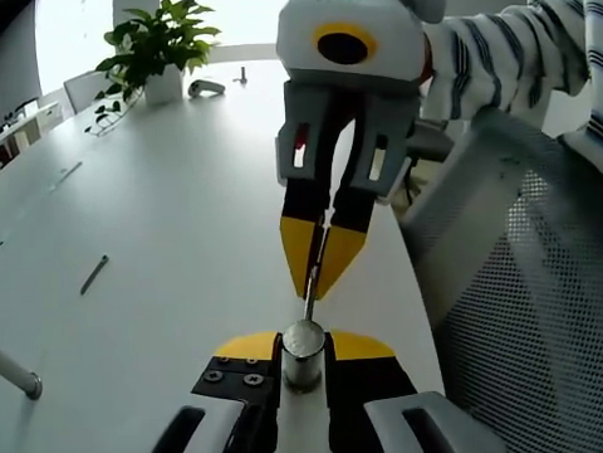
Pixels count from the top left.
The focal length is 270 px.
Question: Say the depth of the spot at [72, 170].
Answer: 15 inches

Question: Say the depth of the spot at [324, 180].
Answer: 6 inches

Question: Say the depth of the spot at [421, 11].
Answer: 3 inches

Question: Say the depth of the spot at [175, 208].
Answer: 12 inches

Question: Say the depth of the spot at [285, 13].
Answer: 3 inches

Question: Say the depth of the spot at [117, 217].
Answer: 11 inches

